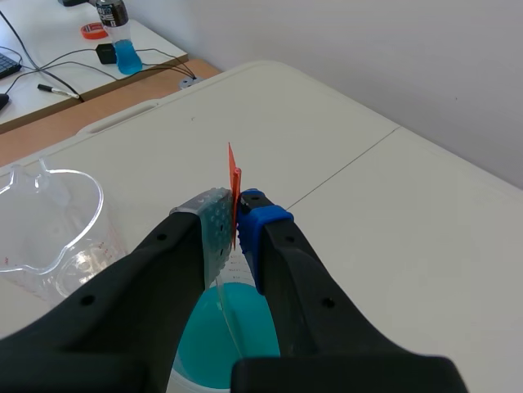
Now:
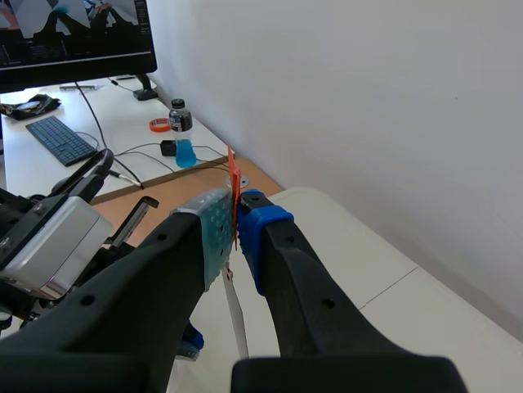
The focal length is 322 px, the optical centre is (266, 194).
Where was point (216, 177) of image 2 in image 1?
[168, 80]
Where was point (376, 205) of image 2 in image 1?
[349, 79]
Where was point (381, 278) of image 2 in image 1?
[358, 141]
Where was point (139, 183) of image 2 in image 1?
[77, 96]
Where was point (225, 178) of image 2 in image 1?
[179, 81]
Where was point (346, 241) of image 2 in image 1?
[315, 108]
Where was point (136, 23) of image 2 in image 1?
out of view
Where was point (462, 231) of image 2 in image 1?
[447, 88]
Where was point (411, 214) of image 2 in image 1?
[389, 81]
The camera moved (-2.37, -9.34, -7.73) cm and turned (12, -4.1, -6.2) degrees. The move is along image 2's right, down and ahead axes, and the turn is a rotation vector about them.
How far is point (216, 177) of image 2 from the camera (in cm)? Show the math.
In image 1: (168, 80)
Lens distortion: small
Corrected for the turn = (168, 80) rotated by (-12, 4.1, 6.2) degrees = (205, 145)
Parallax in y = 145 − 177 = -32 px
Pixels from centre = 145 − 194 = -49 px
Depth = (focal length × move down − pixels from centre × move ahead) / parallax = (322 × (-9.34) − (-49) × (-7.73)) / (-32) = (-3007.48 − 378.77) / (-32) = -3386.25 / (-32) = 105.8 cm
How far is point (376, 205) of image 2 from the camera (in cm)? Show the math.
In image 1: (349, 79)
Lens distortion: small
Corrected for the turn = (349, 79) rotated by (-12, 4.1, 6.2) degrees = (378, 159)
Parallax in y = 159 − 205 = -46 px
Pixels from centre = 159 − 194 = -35 px
Depth = (focal length × move down − pixels from centre × move ahead) / parallax = (322 × (-9.34) − (-35) × (-7.73)) / (-46) = (-3007.48 − 270.55) / (-46) = -3278.03 / (-46) = 71.3 cm
